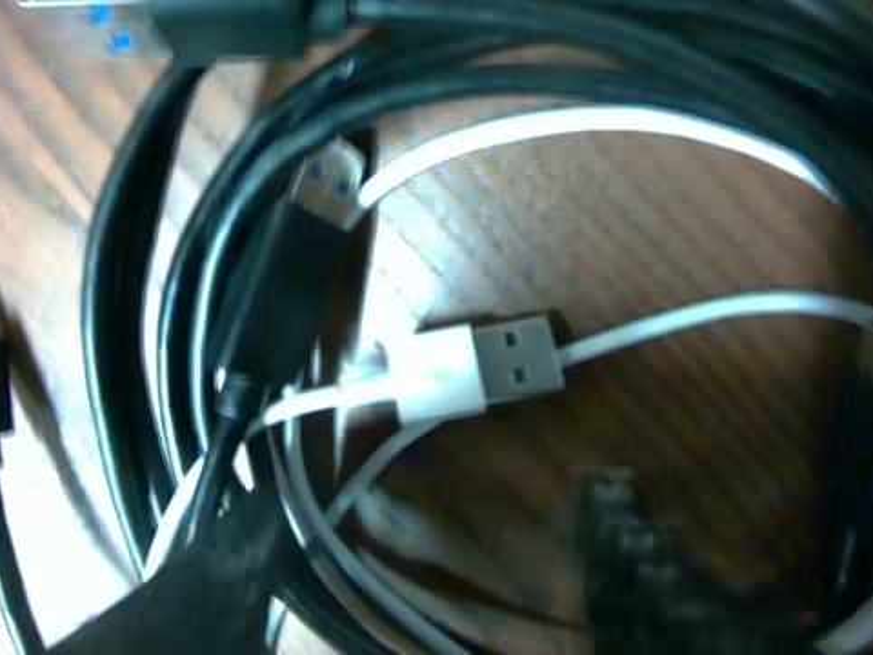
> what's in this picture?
a tangle of black and white cables with usb plugs lying on a brown wood-grain surface, with blurry dark shapes along the bottom edge.
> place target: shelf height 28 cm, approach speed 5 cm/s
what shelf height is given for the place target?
28 cm
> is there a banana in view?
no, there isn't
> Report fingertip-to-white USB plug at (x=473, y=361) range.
31 mm
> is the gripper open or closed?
it looks open, with a gap between the two blurry dark shapes at the bottom.
